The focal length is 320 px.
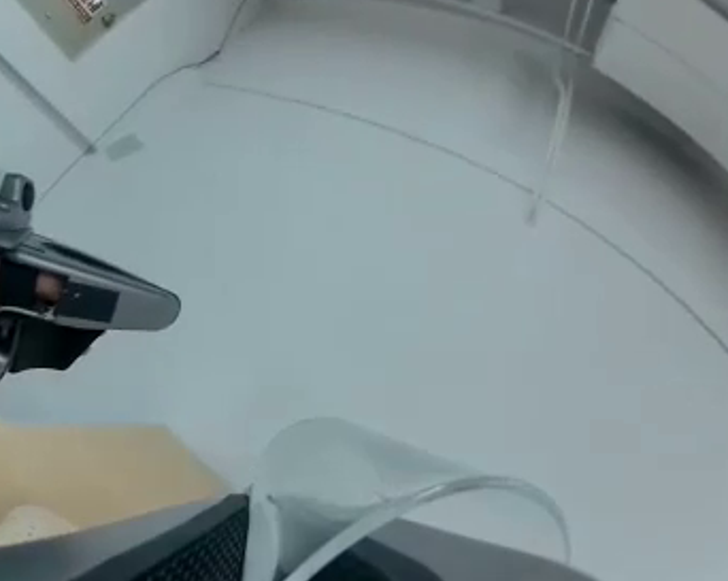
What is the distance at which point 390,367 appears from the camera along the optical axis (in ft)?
3.116

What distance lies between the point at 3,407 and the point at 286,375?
120.1 centimetres

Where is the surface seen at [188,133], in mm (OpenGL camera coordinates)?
(-763, 779, -1310)

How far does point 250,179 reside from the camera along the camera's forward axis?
1196mm

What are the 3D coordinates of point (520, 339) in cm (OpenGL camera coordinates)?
(48.7, -13.7, -100.7)

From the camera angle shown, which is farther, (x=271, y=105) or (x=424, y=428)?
(x=271, y=105)

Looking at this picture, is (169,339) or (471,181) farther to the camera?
(471,181)

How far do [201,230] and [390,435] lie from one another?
96.6 centimetres

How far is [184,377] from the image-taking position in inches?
34.25

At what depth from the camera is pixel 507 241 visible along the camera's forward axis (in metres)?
1.132

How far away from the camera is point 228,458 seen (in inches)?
31.14

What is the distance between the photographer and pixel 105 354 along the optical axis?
0.853 meters

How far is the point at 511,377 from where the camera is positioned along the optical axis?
0.962 metres

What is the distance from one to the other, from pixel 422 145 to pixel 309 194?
486mm

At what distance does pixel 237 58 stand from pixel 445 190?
1.350 m

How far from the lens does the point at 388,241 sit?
1.108 meters
